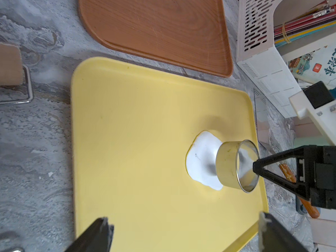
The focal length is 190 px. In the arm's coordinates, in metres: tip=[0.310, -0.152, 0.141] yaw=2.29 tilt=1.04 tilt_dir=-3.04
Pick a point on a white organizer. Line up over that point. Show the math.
White organizer: pixel (263, 31)
Where the gripper would land: (93, 203)
Gap right in the image ≈ 0.299 m
Gap up in the image ≈ 0.319 m
Image right, in the arm's axes = (cos(yaw), sin(yaw)) = (cos(2.29), sin(2.29)) = (-0.659, 0.752)
Image up, in the arm's axes = (-sin(yaw), cos(yaw)) = (-0.752, -0.659)
Move = gap right × image right + gap up × image up = 0.299 × (-0.659, 0.752) + 0.319 × (-0.752, -0.659) = (-0.437, 0.015) m
Target = tip + move = (0.310, -0.152) + (-0.437, 0.015) = (-0.127, -0.137) m
Distance to move = √((-0.437)² + 0.015²) = 0.437 m
Lined up before moving (within 0.02 m)? 0.437 ≥ 0.02, so no
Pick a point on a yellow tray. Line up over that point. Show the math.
Yellow tray: pixel (141, 124)
Where the gripper would land: (93, 203)
Gap right in the image ≈ 0.046 m
Gap up in the image ≈ 0.081 m
Image right, in the arm's axes = (cos(yaw), sin(yaw)) = (cos(2.29), sin(2.29)) = (-0.659, 0.752)
Image up, in the arm's axes = (-sin(yaw), cos(yaw)) = (-0.752, -0.659)
Move = gap right × image right + gap up × image up = 0.046 × (-0.659, 0.752) + 0.081 × (-0.752, -0.659) = (-0.091, -0.019) m
Target = tip + move = (0.310, -0.152) + (-0.091, -0.019) = (0.219, -0.171) m
Distance to move = √((-0.091)² + (-0.019)²) = 0.093 m
Lined up before moving (within 0.02 m)? 0.093 ≥ 0.02, so no
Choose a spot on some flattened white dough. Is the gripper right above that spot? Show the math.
Flattened white dough: pixel (200, 159)
Where the gripper would land: (93, 203)
Gap right in the image ≈ 0.154 m
Gap up in the image ≈ 0.048 m
Image right, in the arm's axes = (cos(yaw), sin(yaw)) = (cos(2.29), sin(2.29)) = (-0.659, 0.752)
Image up, in the arm's axes = (-sin(yaw), cos(yaw)) = (-0.752, -0.659)
Move = gap right × image right + gap up × image up = 0.154 × (-0.659, 0.752) + 0.048 × (-0.752, -0.659) = (-0.138, 0.084) m
Target = tip + move = (0.310, -0.152) + (-0.138, 0.084) = (0.172, -0.068) m
Distance to move = √((-0.138)² + 0.084²) = 0.162 m
Lined up (within 0.02 m)? 0.162 ≥ 0.02, so no
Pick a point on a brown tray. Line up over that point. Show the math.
Brown tray: pixel (152, 2)
Where the gripper would land: (93, 203)
Gap right in the image ≈ 0.047 m
Gap up in the image ≈ 0.257 m
Image right, in the arm's axes = (cos(yaw), sin(yaw)) = (cos(2.29), sin(2.29)) = (-0.659, 0.752)
Image up, in the arm's axes = (-sin(yaw), cos(yaw)) = (-0.752, -0.659)
Move = gap right × image right + gap up × image up = 0.047 × (-0.659, 0.752) + 0.257 × (-0.752, -0.659) = (-0.224, -0.134) m
Target = tip + move = (0.310, -0.152) + (-0.224, -0.134) = (0.086, -0.286) m
Distance to move = √((-0.224)² + (-0.134)²) = 0.261 m
Lined up before moving (within 0.02 m)? 0.261 ≥ 0.02, so no
